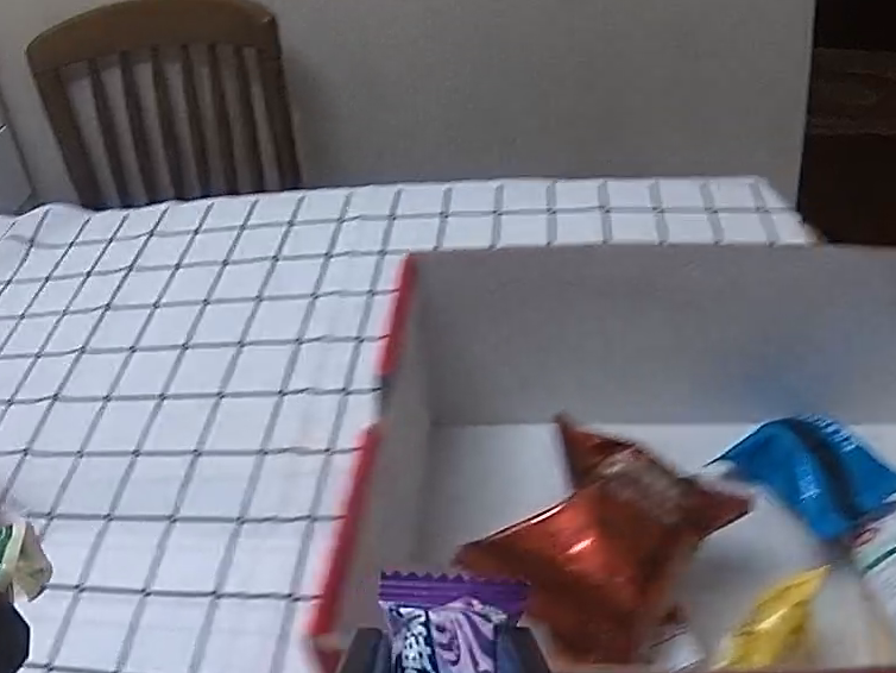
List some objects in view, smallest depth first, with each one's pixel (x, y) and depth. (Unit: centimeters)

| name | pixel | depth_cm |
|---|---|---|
| yellow snack packet | [775, 631] | 29.4 |
| red snack packet | [601, 566] | 29.6 |

